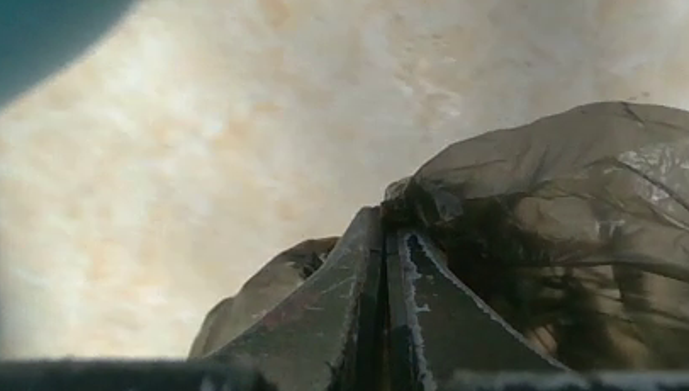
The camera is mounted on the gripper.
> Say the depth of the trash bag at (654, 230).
The trash bag at (654, 230) sits about 0.144 m away.
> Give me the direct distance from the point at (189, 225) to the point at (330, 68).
About 0.146 m.
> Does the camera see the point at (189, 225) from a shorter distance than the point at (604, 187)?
nope
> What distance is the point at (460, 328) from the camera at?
That's 0.086 m.
